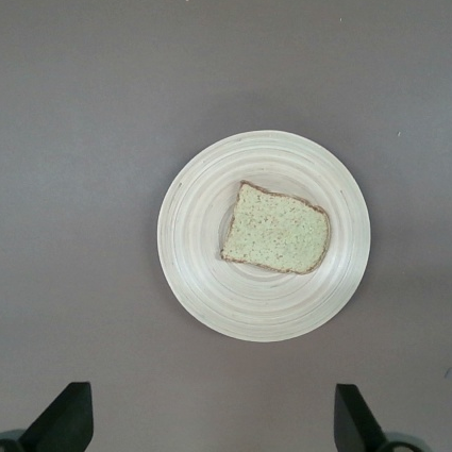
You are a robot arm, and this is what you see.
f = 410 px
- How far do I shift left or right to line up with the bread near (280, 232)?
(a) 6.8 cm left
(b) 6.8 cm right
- b
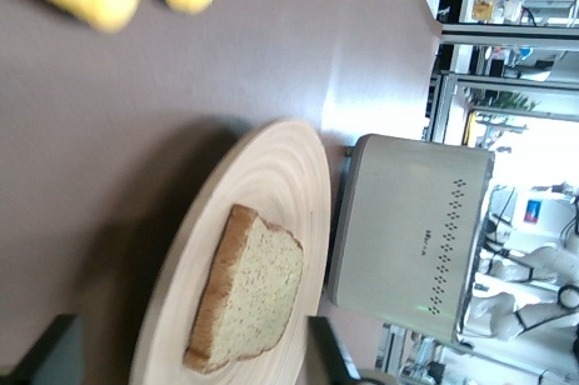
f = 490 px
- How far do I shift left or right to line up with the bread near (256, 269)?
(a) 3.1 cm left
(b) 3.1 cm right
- b
